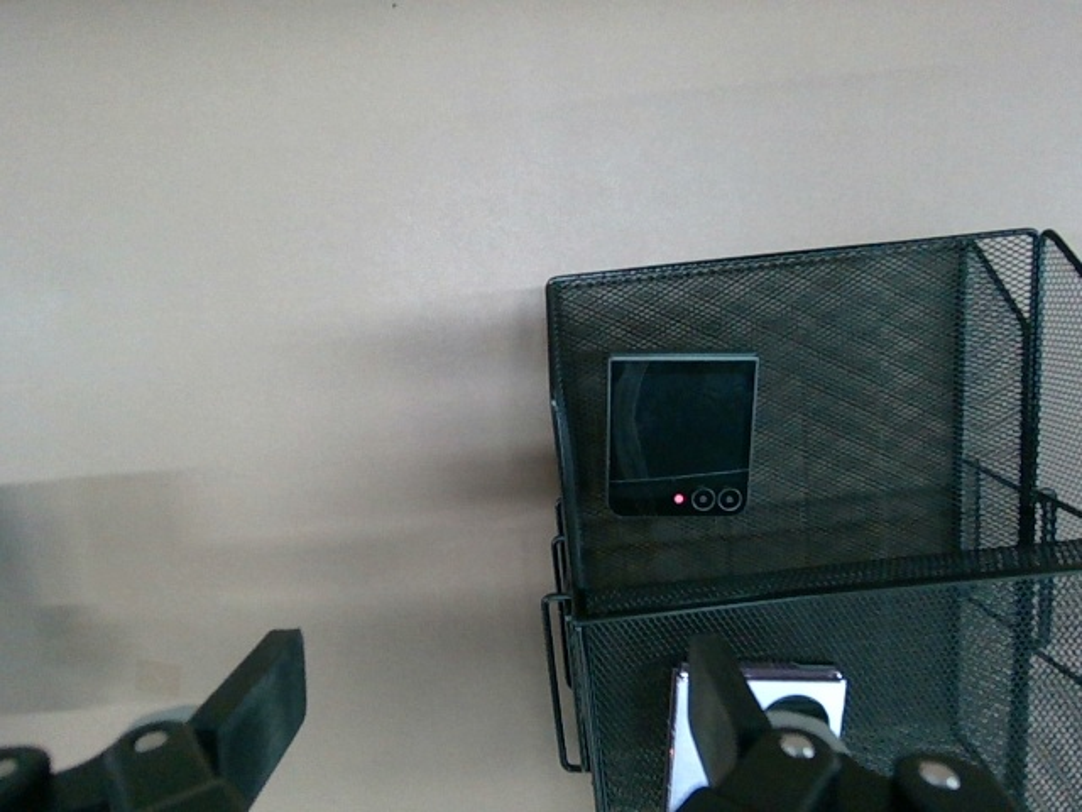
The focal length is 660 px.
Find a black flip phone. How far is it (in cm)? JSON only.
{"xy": [680, 435], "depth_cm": 32.3}
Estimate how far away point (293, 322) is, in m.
0.395
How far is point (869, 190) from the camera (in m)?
0.379
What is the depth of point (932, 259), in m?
0.384
